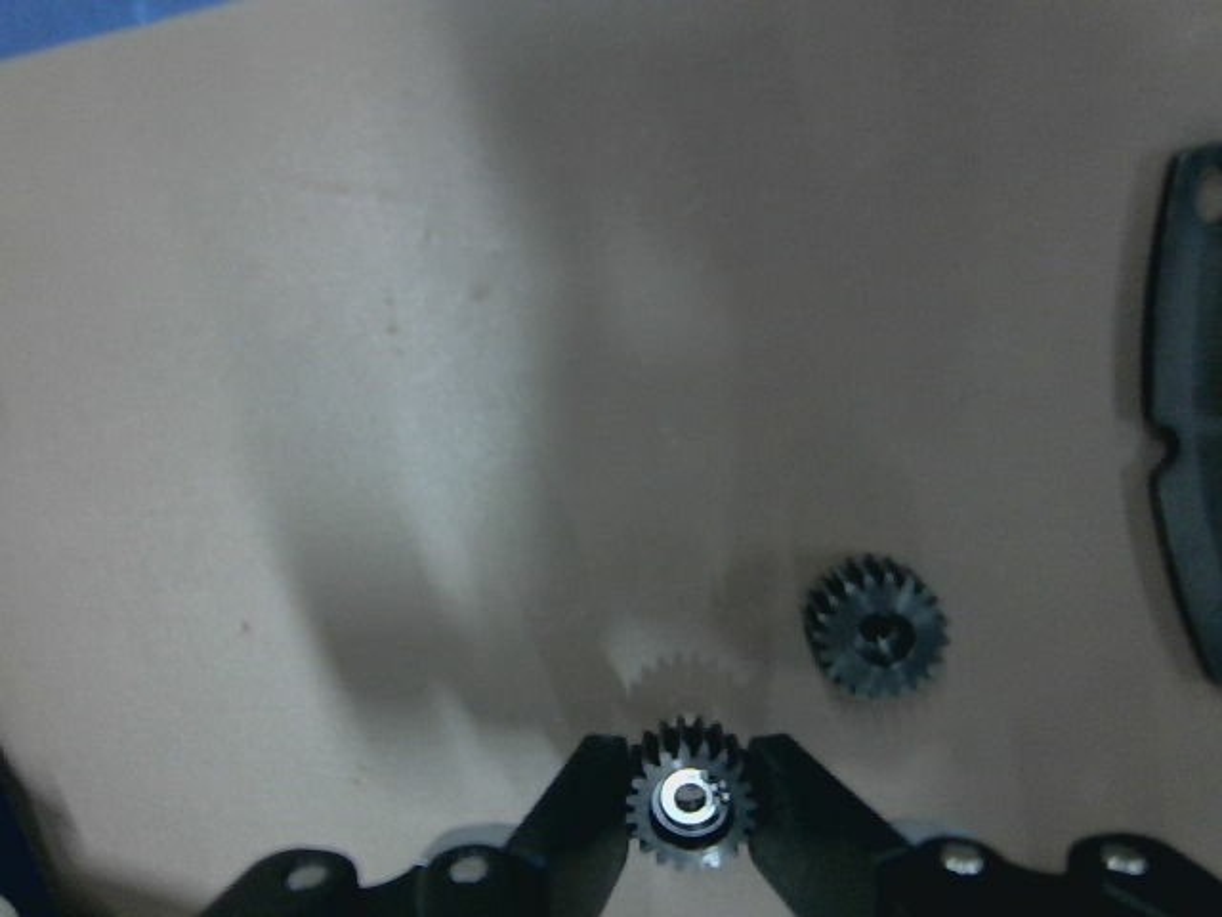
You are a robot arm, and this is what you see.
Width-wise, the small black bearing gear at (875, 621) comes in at 2.3cm.
